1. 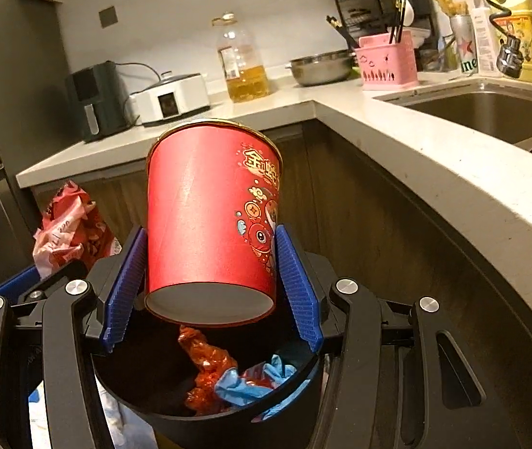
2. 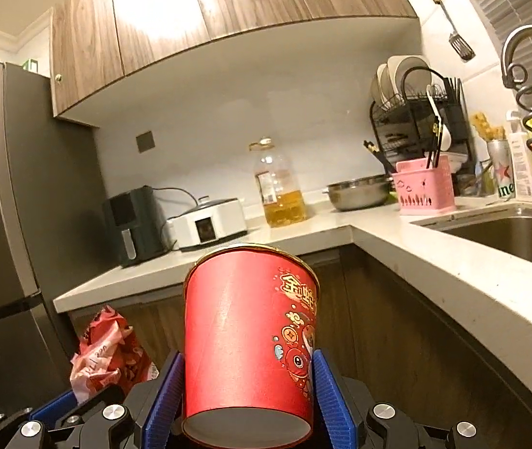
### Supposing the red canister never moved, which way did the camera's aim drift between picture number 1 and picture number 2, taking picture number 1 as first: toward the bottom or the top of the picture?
the top

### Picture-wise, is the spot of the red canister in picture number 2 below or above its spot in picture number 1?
below

